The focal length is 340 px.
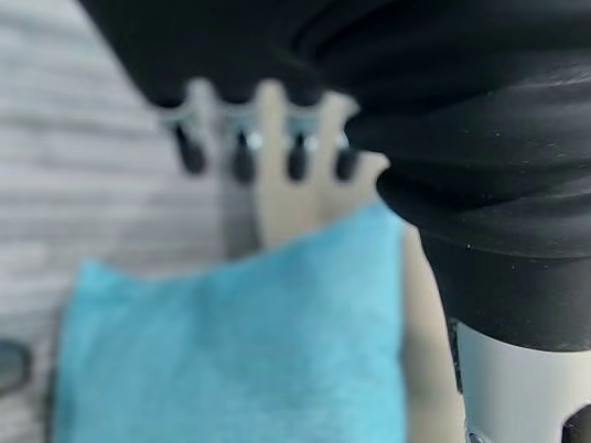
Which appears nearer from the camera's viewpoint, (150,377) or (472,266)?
(472,266)

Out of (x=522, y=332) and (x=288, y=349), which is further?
(x=288, y=349)

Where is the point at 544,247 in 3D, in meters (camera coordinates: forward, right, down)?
(0.065, 0.046, 0.005)

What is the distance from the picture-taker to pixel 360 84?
0.074m

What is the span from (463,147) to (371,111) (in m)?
0.023

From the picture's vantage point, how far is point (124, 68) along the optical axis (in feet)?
0.306

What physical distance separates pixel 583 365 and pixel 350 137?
0.076 m

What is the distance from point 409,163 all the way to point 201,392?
22.2 centimetres

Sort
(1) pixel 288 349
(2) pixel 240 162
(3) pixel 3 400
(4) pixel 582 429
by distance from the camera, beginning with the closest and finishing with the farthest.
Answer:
(4) pixel 582 429 < (2) pixel 240 162 < (1) pixel 288 349 < (3) pixel 3 400

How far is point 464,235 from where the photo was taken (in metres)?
0.070

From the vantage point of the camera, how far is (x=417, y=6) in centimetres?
5.9

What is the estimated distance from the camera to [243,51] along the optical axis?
87mm

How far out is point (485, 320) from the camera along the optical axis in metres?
0.087

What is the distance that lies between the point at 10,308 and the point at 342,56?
0.491 meters

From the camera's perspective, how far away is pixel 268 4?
7.1 cm

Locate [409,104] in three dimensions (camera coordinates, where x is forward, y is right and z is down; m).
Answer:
(0.070, 0.022, -0.023)

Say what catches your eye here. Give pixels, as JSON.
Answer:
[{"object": "blue cushion", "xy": [235, 373]}]

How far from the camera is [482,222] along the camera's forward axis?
67 millimetres
